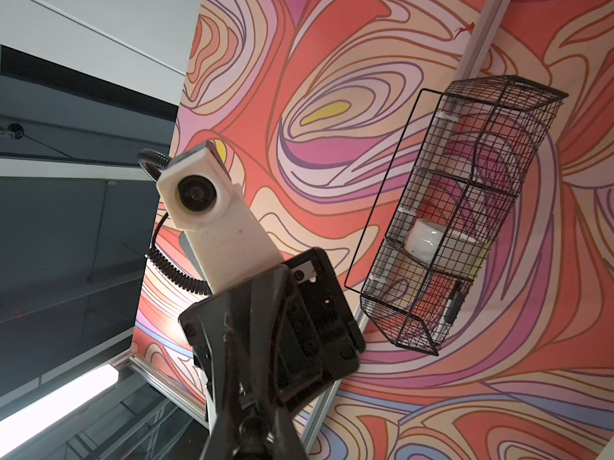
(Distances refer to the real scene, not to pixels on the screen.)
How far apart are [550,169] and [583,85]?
0.382 feet

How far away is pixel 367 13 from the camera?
633 millimetres

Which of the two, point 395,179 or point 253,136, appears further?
point 253,136

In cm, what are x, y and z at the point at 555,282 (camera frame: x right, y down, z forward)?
(39.5, 8.2, 59.8)

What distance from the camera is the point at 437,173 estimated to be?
57.9cm

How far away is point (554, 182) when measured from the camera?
0.587m

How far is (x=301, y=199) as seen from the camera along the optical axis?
69.9cm

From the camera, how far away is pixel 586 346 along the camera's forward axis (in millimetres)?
592

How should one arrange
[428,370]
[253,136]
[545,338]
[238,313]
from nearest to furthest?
[238,313]
[545,338]
[428,370]
[253,136]

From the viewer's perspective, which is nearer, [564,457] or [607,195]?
[607,195]

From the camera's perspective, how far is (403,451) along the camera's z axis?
688 mm

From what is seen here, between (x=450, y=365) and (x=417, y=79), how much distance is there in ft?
1.627

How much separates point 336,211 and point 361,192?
0.196ft

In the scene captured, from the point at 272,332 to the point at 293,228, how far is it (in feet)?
1.882

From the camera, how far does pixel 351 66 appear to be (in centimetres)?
65.0

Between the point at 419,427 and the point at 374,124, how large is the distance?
0.570m

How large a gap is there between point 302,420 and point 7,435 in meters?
0.639

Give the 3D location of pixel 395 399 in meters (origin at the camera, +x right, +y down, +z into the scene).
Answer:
(0.174, 0.328, 0.685)

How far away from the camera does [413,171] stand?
0.596 metres

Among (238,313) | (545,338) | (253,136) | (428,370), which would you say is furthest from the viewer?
(253,136)

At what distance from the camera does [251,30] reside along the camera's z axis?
0.696 meters

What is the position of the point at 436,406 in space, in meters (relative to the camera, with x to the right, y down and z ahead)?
(0.246, 0.324, 0.664)

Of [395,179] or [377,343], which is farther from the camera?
[377,343]
